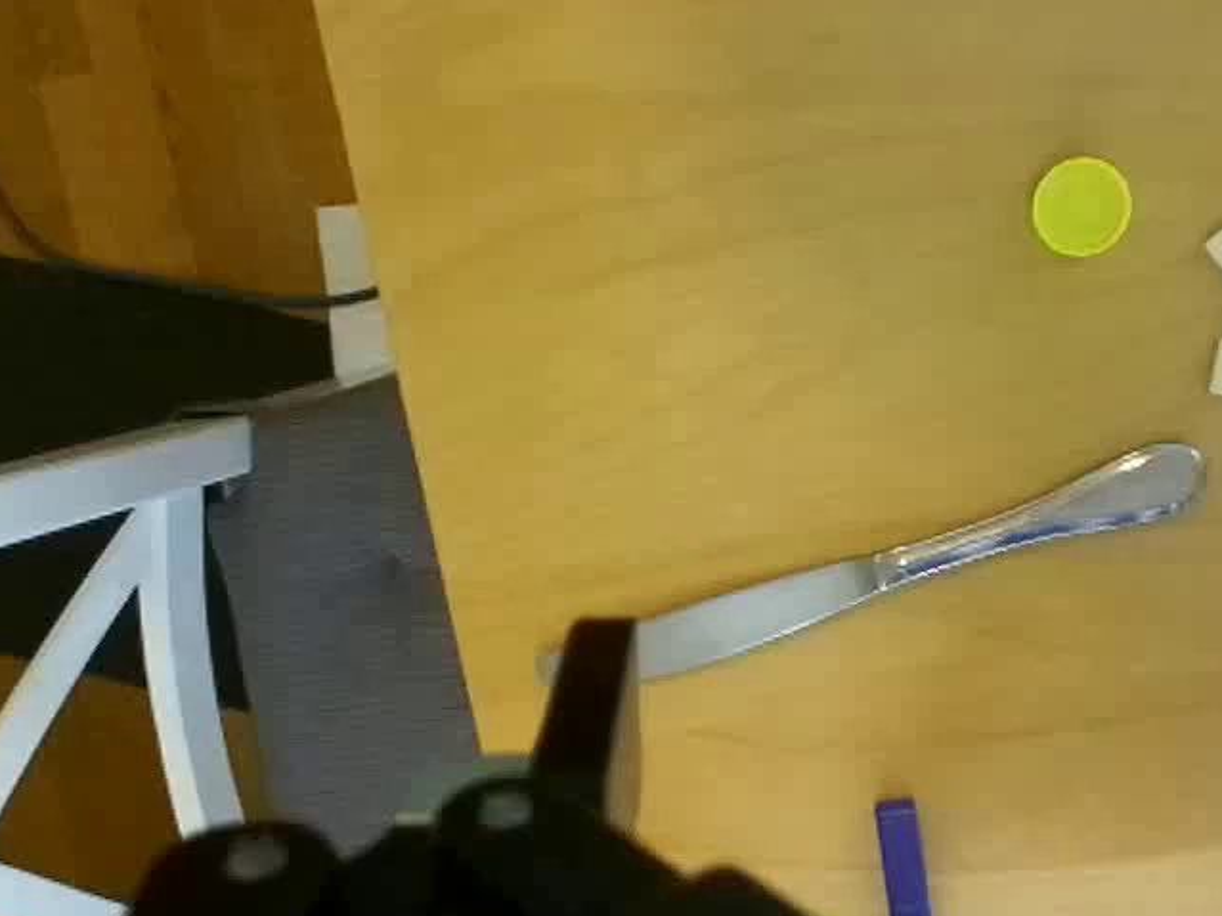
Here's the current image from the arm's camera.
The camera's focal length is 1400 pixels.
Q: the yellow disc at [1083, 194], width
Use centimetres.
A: roughly 3.2cm
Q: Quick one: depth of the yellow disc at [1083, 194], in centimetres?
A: roughly 46.2cm
